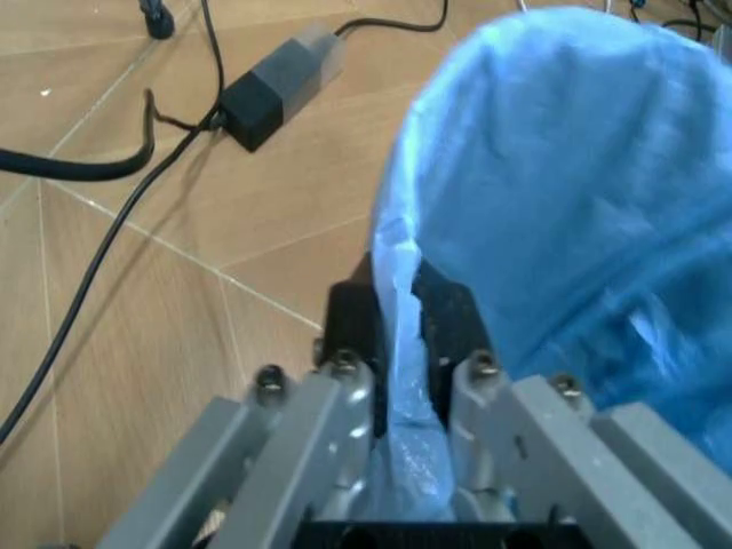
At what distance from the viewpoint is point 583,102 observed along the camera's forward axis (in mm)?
153

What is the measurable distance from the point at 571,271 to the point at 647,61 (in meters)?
0.081

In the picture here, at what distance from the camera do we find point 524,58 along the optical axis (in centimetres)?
13.6

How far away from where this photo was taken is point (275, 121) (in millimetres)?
434

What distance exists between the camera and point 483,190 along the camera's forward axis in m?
0.168

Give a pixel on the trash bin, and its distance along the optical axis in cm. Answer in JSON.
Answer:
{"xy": [572, 195], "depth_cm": 17.8}

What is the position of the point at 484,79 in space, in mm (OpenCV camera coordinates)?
(44, -54, 133)

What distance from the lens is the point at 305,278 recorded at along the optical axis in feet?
1.239

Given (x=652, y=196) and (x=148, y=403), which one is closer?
(x=652, y=196)

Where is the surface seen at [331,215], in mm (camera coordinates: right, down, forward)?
(-36, -51, 413)

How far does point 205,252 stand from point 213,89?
0.178 m

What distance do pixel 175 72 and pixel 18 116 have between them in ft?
0.527

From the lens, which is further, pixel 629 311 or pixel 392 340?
pixel 629 311

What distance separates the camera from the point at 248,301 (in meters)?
0.357

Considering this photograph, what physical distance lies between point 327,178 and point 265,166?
0.071 metres

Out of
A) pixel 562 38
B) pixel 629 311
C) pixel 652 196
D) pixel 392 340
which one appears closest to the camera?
pixel 392 340

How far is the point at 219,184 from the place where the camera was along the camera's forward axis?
0.402 m

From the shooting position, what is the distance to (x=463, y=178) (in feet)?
0.521
